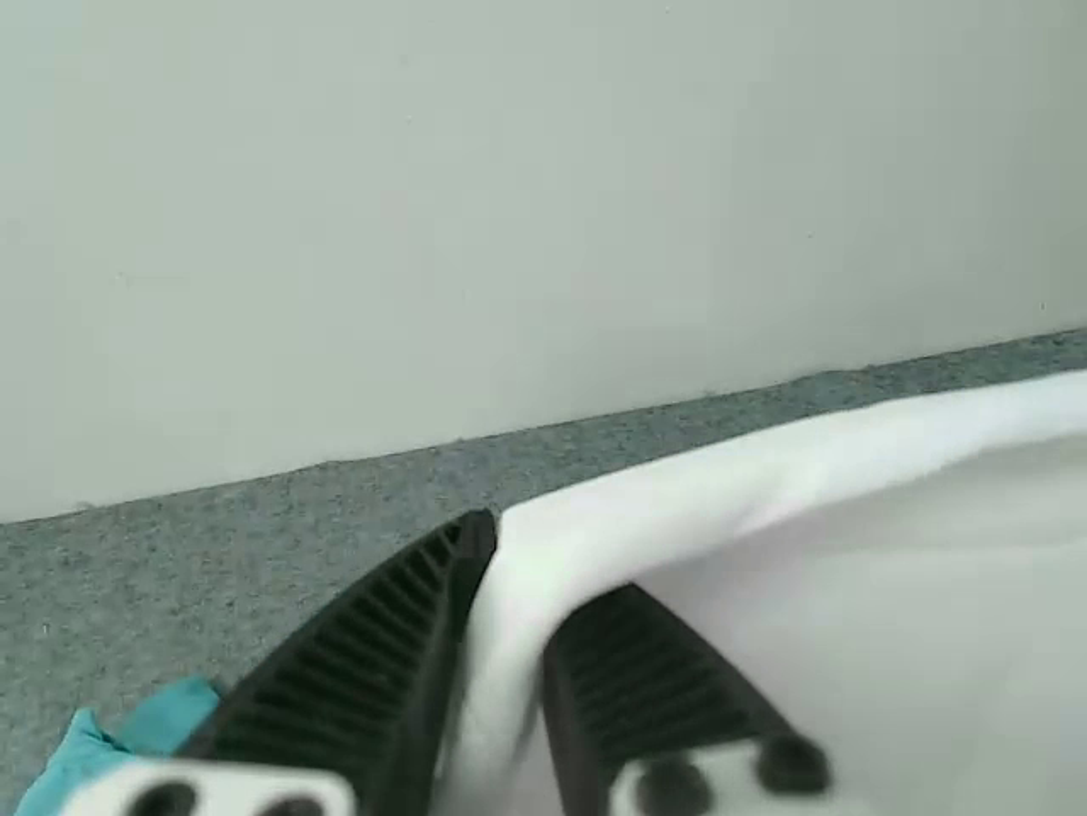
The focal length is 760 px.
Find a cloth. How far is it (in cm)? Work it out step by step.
Position in the image: (160, 723)
Endpoints: (41, 775), (209, 686)
Apparent size = √((209 − 41)² + (775 − 686)²) = 190 px
Physical size ≈ 9.3 cm
Distance = focal length × physical size ÷ apparent size = 760 × 9.3 ÷ 190 = 37.2 cm
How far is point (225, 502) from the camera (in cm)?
58.7
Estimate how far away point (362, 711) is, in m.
0.089
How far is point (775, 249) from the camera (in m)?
0.582
